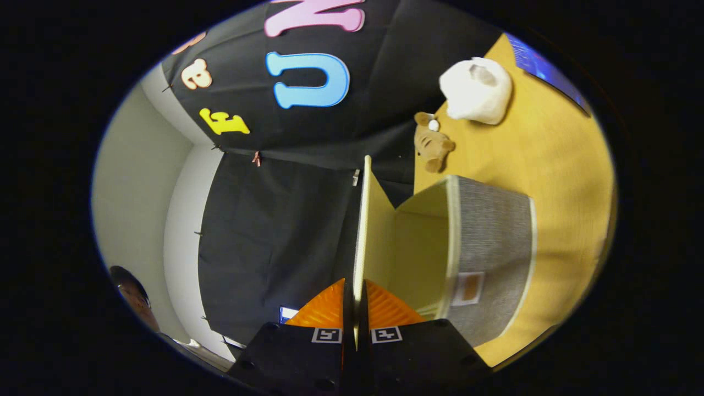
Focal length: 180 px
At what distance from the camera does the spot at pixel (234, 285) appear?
Around 100.6 cm
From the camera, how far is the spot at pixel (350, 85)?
Around 50.8 cm
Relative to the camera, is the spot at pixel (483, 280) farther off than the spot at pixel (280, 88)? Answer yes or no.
No
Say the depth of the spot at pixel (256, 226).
Around 110.6 cm
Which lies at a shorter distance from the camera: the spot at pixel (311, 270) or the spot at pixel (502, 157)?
The spot at pixel (502, 157)
